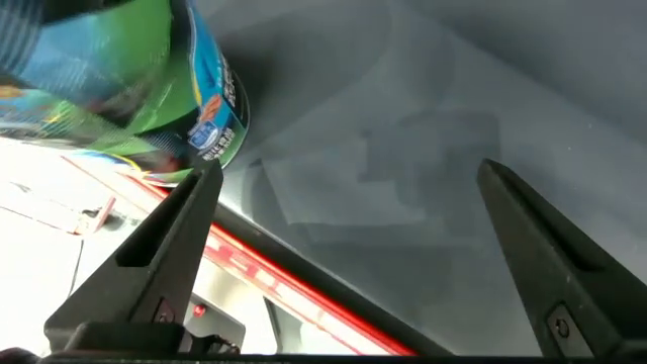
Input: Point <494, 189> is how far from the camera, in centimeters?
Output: 11.4
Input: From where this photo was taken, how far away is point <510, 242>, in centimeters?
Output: 10.6
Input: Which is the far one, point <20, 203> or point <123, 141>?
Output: point <20, 203>
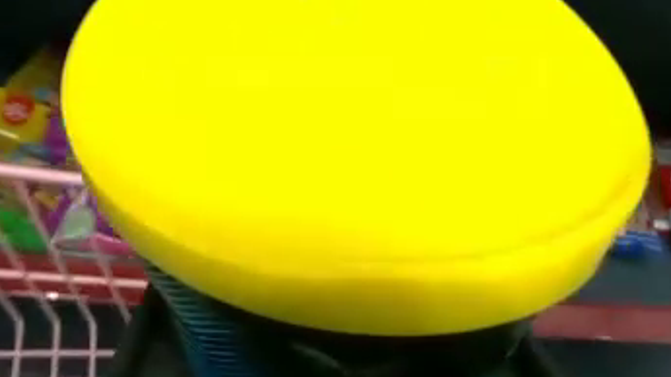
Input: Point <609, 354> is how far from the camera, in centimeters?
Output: 108.4
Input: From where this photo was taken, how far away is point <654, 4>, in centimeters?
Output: 73.9
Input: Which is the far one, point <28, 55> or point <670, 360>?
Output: point <670, 360>
